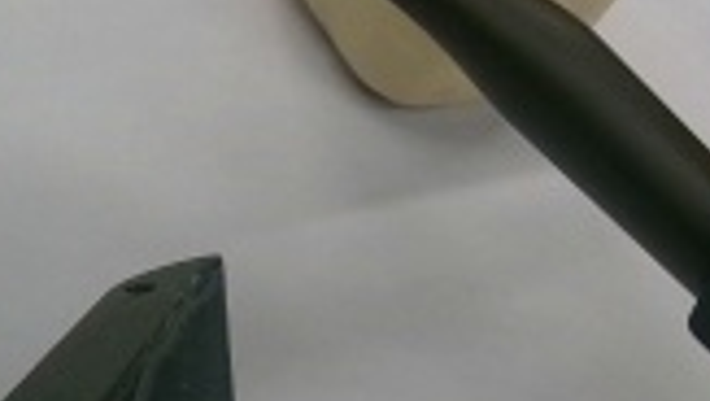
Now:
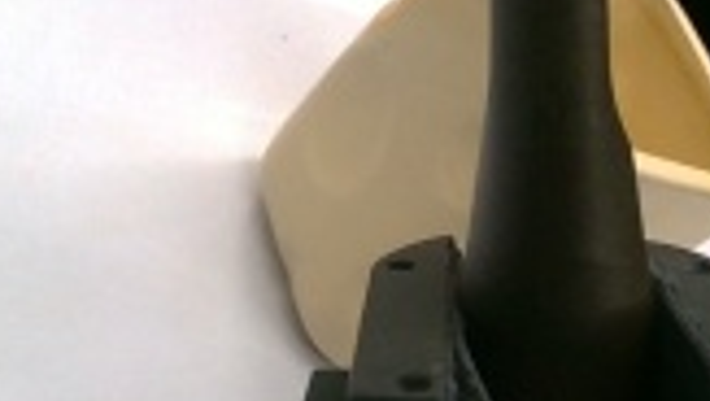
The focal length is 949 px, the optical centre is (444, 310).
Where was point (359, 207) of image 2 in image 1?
out of view
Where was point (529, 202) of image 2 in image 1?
moved
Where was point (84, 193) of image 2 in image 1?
out of view
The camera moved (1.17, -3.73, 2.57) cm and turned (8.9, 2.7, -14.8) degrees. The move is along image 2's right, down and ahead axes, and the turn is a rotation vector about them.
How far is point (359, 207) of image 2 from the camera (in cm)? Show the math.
Match in image 1: out of view, so can't triangulate
Estimated depth ≈ 24.3 cm
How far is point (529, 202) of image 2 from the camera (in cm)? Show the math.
Match in image 1: it moved, so can't triangulate
Estimated depth ≈ 8.8 cm
